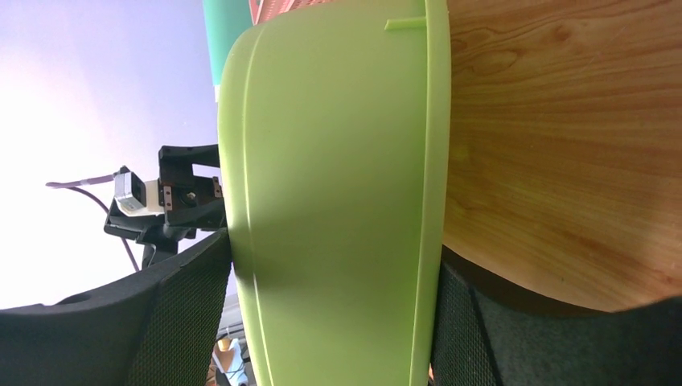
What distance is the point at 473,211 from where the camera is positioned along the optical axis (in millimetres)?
282

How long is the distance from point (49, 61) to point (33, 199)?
0.36m

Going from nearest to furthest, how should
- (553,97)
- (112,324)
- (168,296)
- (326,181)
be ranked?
(112,324)
(168,296)
(326,181)
(553,97)

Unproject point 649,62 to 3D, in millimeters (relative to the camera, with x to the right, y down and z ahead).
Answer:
(131, -54, 144)

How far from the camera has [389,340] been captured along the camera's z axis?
116 mm

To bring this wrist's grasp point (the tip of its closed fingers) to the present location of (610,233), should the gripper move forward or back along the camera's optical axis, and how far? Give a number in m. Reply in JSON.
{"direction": "forward", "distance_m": 0.025}

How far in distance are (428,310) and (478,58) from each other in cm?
20.0

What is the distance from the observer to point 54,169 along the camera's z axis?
2.949 feet

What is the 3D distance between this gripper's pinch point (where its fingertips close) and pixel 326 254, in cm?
3.5

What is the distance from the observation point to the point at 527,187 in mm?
222

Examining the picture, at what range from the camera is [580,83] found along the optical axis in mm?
174

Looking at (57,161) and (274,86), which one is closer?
(274,86)

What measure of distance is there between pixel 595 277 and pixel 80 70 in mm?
1098

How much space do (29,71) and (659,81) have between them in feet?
3.78

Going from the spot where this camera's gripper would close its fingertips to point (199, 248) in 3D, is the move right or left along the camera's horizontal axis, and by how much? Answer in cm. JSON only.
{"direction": "left", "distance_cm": 4.1}

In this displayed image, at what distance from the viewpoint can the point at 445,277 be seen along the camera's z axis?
0.334ft

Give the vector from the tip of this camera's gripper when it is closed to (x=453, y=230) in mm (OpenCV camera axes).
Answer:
(112, 17, 168)

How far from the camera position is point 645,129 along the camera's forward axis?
15.0 cm

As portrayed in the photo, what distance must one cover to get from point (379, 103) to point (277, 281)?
0.226 feet

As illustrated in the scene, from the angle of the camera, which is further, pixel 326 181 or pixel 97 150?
pixel 97 150

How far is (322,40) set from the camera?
110 mm

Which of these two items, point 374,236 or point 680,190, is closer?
point 374,236

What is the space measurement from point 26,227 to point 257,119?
1142mm

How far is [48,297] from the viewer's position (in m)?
0.97

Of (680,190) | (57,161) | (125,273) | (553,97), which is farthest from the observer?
(125,273)

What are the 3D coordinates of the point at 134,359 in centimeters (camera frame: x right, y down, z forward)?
(-4.3, 3.6, 7.2)

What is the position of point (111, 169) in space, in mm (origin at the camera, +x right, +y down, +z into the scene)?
(-618, -59, 936)
